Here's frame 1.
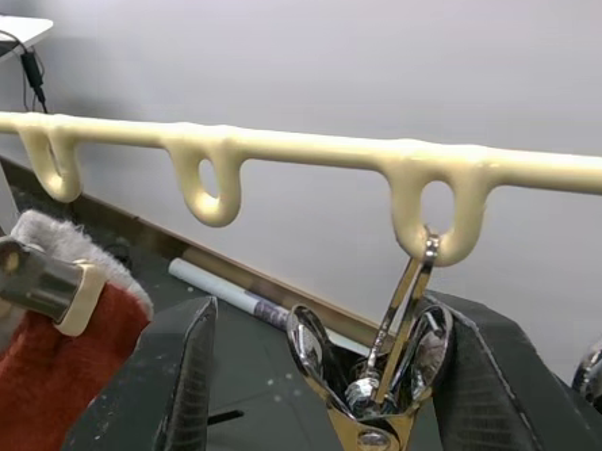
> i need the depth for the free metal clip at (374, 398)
The depth is 93 millimetres.
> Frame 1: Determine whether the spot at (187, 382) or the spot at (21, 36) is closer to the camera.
The spot at (187, 382) is closer to the camera.
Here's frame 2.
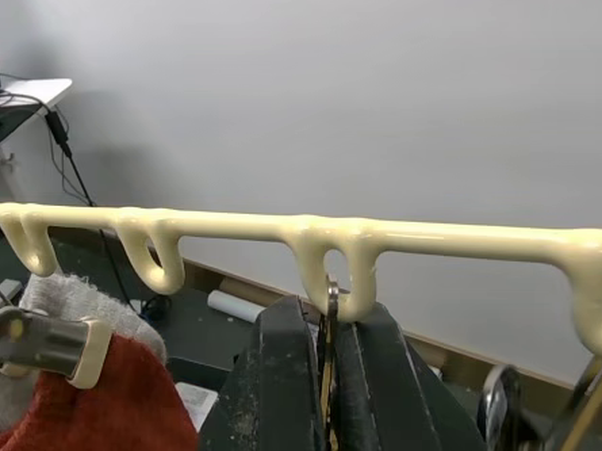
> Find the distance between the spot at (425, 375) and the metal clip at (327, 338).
Around 16 millimetres, point to point.
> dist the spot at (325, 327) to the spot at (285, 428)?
Around 25 millimetres, point to point.
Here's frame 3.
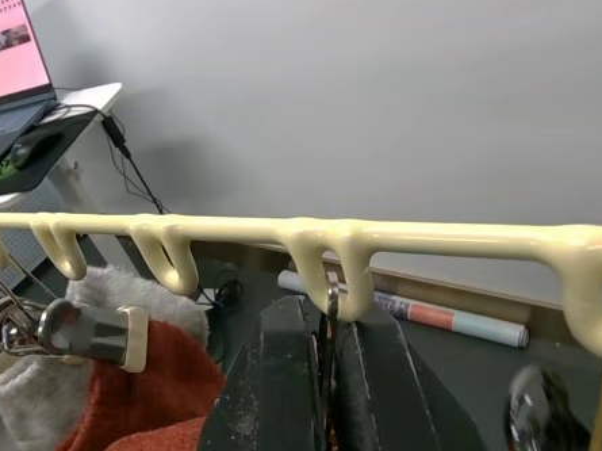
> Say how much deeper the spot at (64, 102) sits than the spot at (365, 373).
About 1028 millimetres further away.
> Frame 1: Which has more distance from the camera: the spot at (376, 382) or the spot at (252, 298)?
Probably the spot at (252, 298).
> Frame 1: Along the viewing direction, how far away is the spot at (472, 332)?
It's roughly 81 millimetres from the lens.
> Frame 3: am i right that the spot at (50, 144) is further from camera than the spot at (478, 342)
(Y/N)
N.
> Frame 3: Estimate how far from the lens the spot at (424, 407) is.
Its depth is about 67 millimetres.
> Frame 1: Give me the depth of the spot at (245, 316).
Its depth is about 1160 millimetres.
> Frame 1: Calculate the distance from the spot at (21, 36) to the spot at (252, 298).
Just about 678 millimetres.
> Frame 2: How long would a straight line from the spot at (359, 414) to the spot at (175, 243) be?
About 48 millimetres.
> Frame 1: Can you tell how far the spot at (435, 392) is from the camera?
I'd say 91 millimetres.
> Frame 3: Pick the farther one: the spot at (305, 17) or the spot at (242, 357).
The spot at (305, 17) is more distant.
